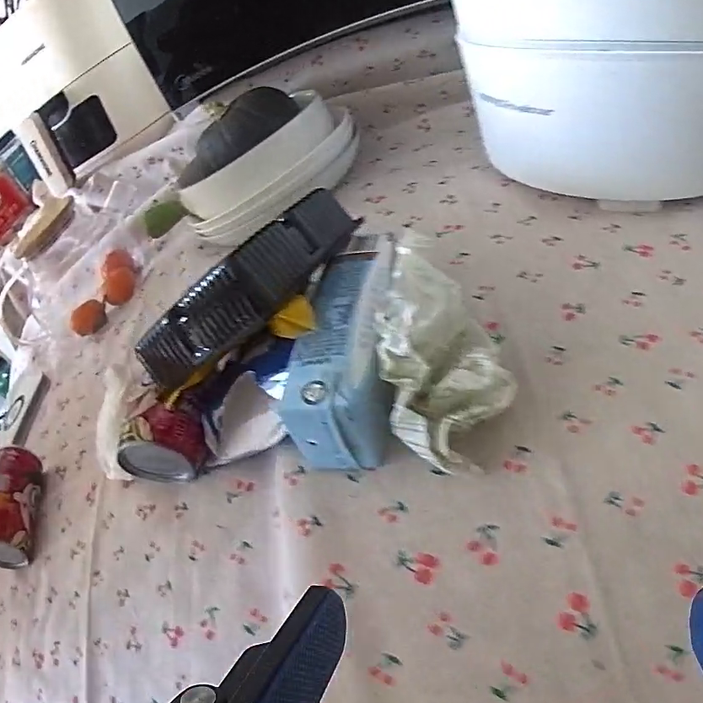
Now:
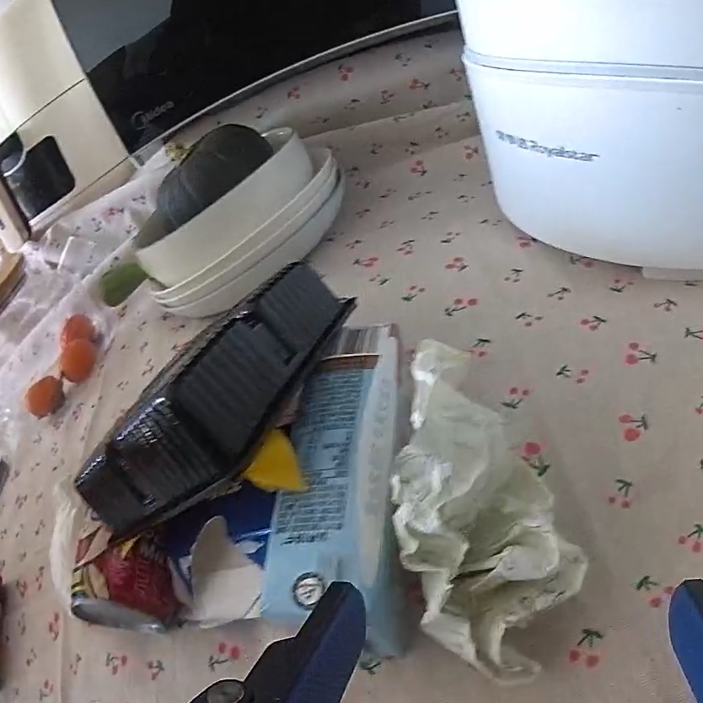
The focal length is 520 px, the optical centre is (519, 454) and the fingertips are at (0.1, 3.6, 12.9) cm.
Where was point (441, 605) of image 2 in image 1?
[405, 403]
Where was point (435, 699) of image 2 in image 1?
[401, 497]
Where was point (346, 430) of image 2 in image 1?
[350, 297]
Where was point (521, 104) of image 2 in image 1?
[498, 72]
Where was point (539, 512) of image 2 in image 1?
[484, 352]
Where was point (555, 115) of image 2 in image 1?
[524, 81]
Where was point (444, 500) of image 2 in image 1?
[411, 329]
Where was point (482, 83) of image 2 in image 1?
[469, 56]
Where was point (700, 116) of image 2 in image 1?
[638, 78]
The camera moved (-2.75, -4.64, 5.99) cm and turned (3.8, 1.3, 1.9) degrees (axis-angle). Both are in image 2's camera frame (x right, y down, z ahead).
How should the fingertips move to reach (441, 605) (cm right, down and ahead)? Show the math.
Same point in image 1: (405, 403)
Lens distortion: small
Corrected for the turn = (405, 403) rotated by (-3.8, -1.3, -1.9) degrees = (392, 441)
Shift in y = 441 - 605 = -164 px
Pixels from centre = 441 - 454 = -13 px
Depth = (focal length × move down - pixels from centre × move ahead) / shift = (520 × (-4.64) - (-13) × 5.99) / (-164) = (-2412.8 - (-77.87)) / (-164) = -2334.93 / (-164) = 14.2 cm
Right of the camera ≈ -2.2 cm
Down from the camera ≈ 4.3 cm
From the fingertips = (right, down, depth) - fingertips = (-2.2, 4.3, 14.2) - (0.1, 3.6, 12.9) = (-2.3, 0.7, 1.3) cm
If I closed now, would that point be between the fingertips? maybe
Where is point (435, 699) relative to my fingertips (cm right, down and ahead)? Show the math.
Same point in image 1: (401, 497)
Lens distortion: too large to triangulate
Estimated depth ≈ 15.8 cm
Right of the camera ≈ -2.8 cm
Down from the camera ≈ 8.1 cm
From the fingertips = (right, down, depth) - fingertips = (-2.8, 8.1, 15.8) - (0.1, 3.6, 12.9) = (-2.9, 4.5, 2.9) cm
If I closed now, would that point be between the fingertips? no
